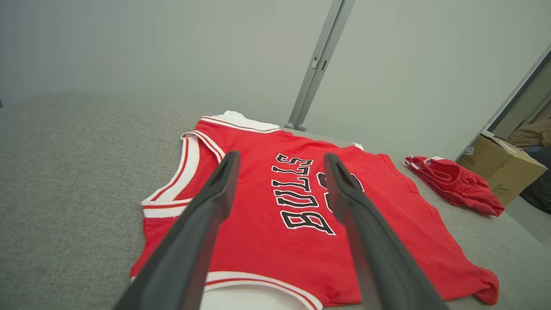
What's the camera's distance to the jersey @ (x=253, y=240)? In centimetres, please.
20.7
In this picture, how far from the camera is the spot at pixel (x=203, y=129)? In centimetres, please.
32.0
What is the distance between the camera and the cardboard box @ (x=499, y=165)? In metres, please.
0.953
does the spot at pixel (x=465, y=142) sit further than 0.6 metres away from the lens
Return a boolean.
True
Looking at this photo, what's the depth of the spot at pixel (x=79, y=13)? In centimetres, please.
49.8
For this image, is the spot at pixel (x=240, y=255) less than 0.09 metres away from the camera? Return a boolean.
False
